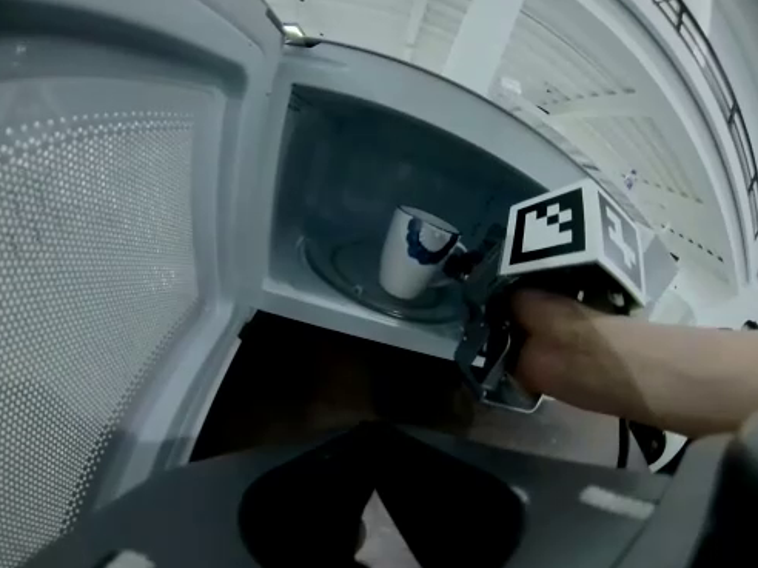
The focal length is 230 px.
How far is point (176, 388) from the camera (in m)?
0.108
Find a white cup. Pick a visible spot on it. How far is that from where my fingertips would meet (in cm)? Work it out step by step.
Where the fingertips would meet: at (390, 421), depth ≈ 11.0 cm
White cup: at (419, 240), depth ≈ 20.8 cm
Forward = object depth − fingertip depth = 20.8 − 11.0 = 9.8 cm
Right of the fingertips ≈ 3.4 cm
Down from the fingertips ≈ -12.2 cm
Distance = √(forward² + right² + down²) = √(9.8² + 3.4² + (-12.2)²) = 16.0 cm
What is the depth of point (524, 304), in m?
0.155
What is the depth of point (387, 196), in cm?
38.5
